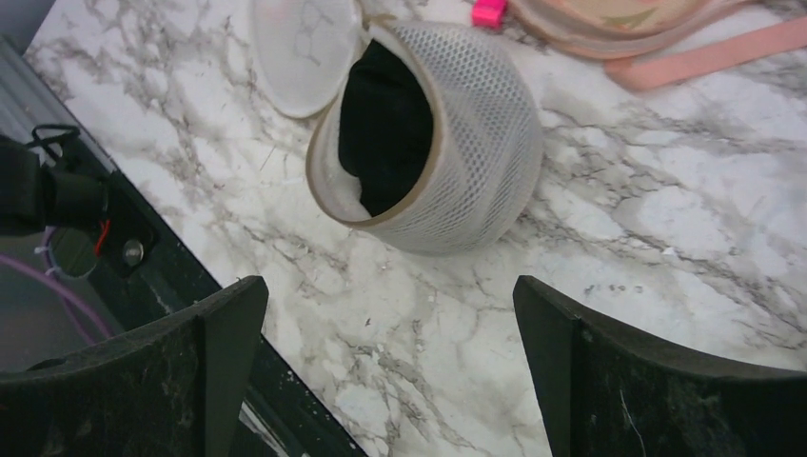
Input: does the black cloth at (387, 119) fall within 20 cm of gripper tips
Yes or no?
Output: Yes.
